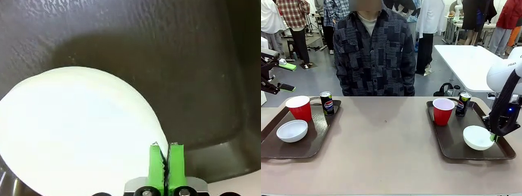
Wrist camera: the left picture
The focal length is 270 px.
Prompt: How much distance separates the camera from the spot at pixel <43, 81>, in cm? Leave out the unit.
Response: 13.6

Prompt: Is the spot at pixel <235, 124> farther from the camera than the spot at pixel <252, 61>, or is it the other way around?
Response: spot at pixel <235, 124>

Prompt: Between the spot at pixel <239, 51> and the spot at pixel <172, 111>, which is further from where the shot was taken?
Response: spot at pixel <172, 111>

